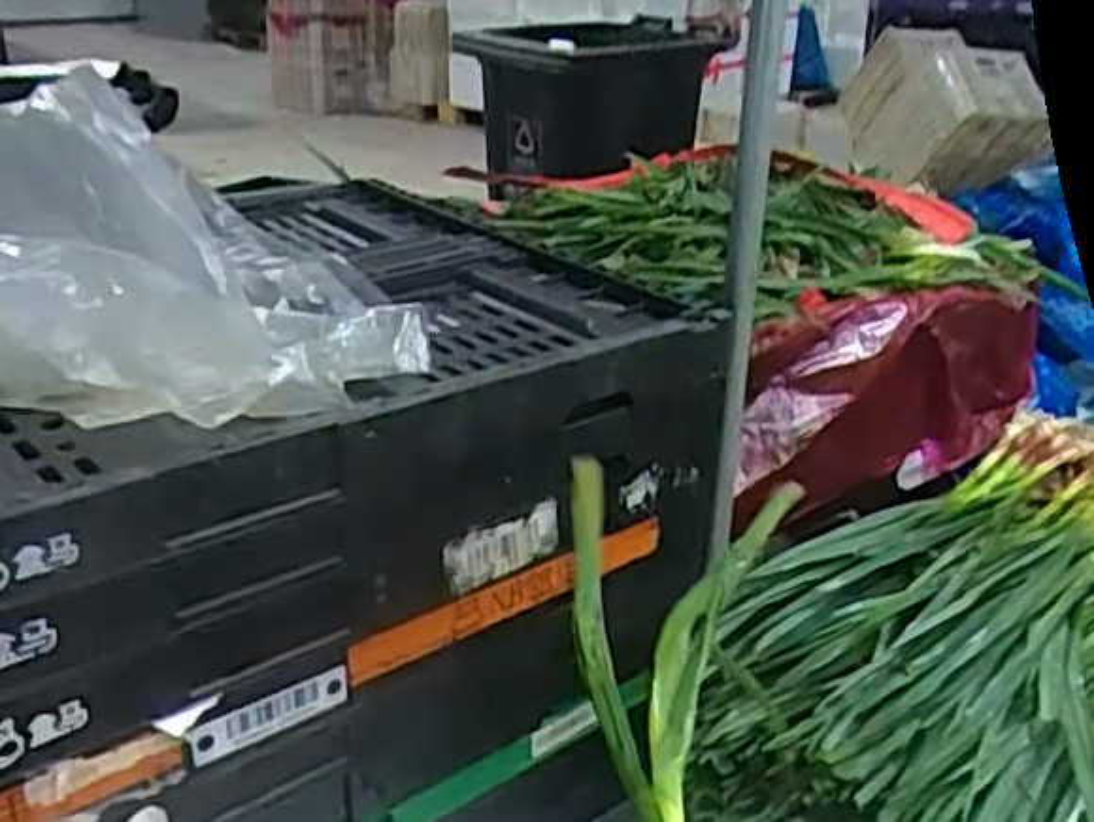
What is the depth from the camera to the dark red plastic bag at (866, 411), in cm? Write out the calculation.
Edges: (746, 394), (1031, 394)
True size across the view: about 24.5 cm
Size in pixels = 1031 - 746 = 285 px
Focal length: about 1160 px
Distance = focal length * true size / size in pixels = 1160 * 24.5 / 285 = 99.7 cm
